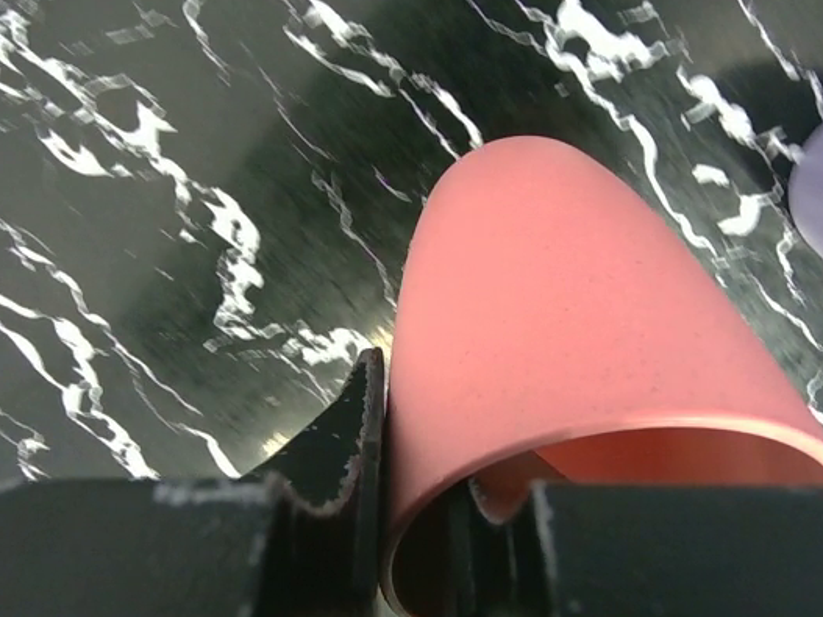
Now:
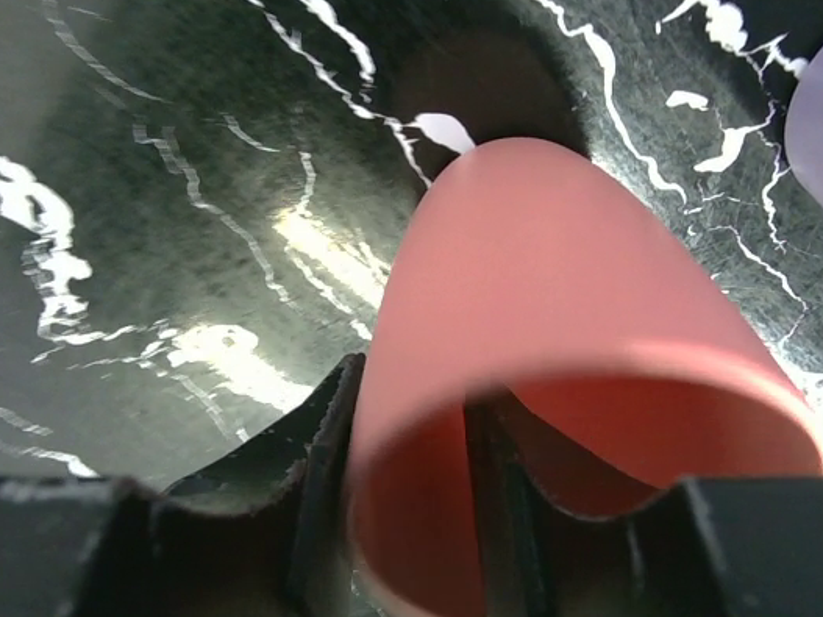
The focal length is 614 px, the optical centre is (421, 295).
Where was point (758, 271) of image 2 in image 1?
[779, 317]
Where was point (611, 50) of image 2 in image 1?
[649, 134]
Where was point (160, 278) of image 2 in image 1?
[308, 287]
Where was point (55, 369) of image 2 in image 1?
[217, 355]
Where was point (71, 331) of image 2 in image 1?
[238, 325]
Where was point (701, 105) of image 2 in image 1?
[721, 178]
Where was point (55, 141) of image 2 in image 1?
[259, 180]
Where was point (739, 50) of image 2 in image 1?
[746, 138]
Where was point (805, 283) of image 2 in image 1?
out of view
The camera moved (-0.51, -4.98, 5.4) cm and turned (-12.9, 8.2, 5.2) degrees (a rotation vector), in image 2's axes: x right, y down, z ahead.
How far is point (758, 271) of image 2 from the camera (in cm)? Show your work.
Same point in image 1: (779, 317)
Lens distortion: small
With the camera's turn undone = (779, 317) rotated by (12.9, -8.2, -5.2) degrees = (670, 153)
Parallax in y = 153 − 271 = -118 px
Pixels from centre = 153 − 295 = -142 px
Depth = (focal length × move down − pixels from centre × move ahead) / parallax = (614 × (-4.98) − (-142) × 5.4) / (-118) = (-3057.72 − (-766.8)) / (-118) = -2290.92 / (-118) = 19.4 cm
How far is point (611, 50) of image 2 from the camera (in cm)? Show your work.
Same point in image 1: (649, 134)
Lens distortion: small
With the camera's turn undone = (649, 134) rotated by (12.9, -8.2, -5.2) degrees = (547, -33)
Parallax in y = -33 − 50 = -83 px
Pixels from centre = -33 − 295 = -328 px
Depth = (focal length × move down − pixels from centre × move ahead) / parallax = (614 × (-4.98) − (-328) × 5.4) / (-83) = (-3057.72 − (-1771.2)) / (-83) = -1286.52 / (-83) = 15.5 cm
